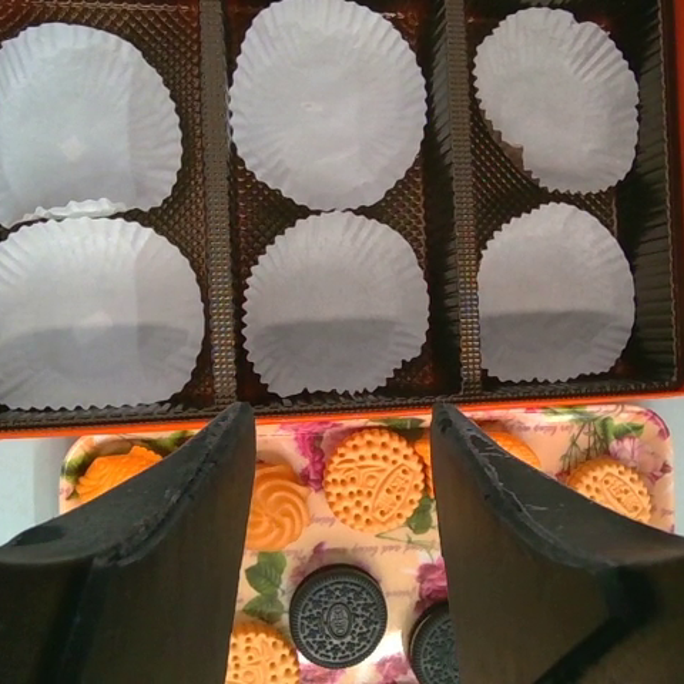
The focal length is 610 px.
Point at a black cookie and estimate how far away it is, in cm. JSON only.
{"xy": [338, 604], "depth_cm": 28.5}
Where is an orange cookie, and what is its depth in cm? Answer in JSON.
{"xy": [372, 470], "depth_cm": 29.0}
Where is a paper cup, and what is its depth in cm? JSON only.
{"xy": [74, 127], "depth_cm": 27.0}
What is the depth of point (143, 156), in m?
0.27
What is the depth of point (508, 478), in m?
0.10
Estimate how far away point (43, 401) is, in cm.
26.1
